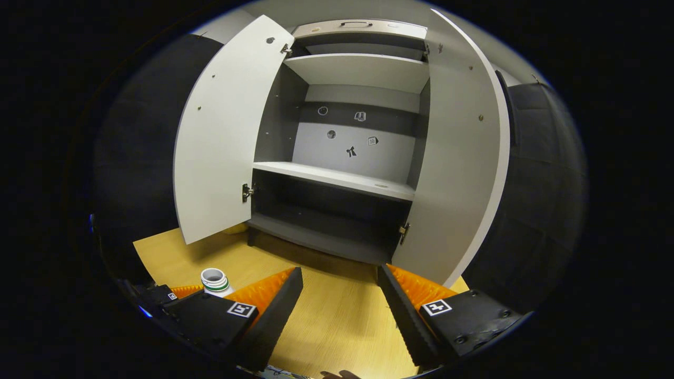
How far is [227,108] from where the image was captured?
11.35 inches

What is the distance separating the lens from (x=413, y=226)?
34.4 cm

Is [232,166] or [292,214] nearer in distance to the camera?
[232,166]

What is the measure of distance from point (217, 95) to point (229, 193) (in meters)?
0.299

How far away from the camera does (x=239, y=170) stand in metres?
0.408

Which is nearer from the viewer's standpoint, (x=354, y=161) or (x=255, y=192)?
(x=255, y=192)

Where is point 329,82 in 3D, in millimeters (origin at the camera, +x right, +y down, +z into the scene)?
(-36, -541, 572)

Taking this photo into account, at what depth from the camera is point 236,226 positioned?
0.523 metres

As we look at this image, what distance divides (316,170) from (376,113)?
1.139ft

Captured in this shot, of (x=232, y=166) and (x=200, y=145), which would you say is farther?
(x=232, y=166)

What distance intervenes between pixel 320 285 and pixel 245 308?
449 mm

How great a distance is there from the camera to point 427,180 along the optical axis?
12.27 inches

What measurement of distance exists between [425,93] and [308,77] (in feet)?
1.529

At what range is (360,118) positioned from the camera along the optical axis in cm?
58.7

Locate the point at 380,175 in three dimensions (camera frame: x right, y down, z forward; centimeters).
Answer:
(16.0, -7.8, 61.8)

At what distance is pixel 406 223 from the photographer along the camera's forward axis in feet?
1.318

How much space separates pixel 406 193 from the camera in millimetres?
389
